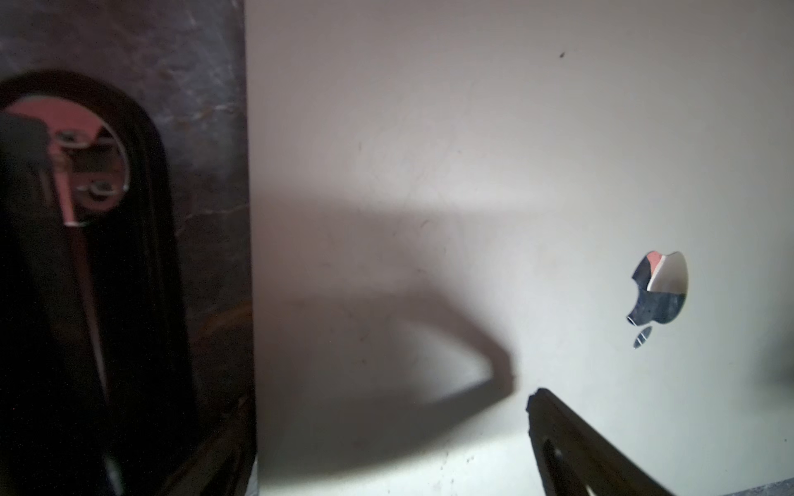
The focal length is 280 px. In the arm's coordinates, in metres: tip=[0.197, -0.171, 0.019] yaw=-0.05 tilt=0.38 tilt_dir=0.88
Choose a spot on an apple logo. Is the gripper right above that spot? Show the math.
Apple logo: at (660, 276)
Going straight down, the gripper lands at: (392, 397)
Error right in the picture ≈ 0.111 m
Error up in the picture ≈ 0.036 m
Picture right, in the arm's axes = (cos(yaw), sin(yaw)) = (cos(-0.05), sin(-0.05)) = (0.999, -0.050)
Picture up, in the arm's axes = (-sin(yaw), cos(yaw)) = (0.050, 0.999)
Move = error right × picture right + error up × picture up = 0.111 × (0.999, -0.050) + 0.036 × (0.050, 0.999) = (0.113, 0.030) m
New position = tip + move = (0.197, -0.171) + (0.113, 0.030) = (0.310, -0.141) m
Length of the move = √(0.113² + 0.030²) = 0.117 m
Lined up (within 0.02 m)? 0.117 ≥ 0.02, so no
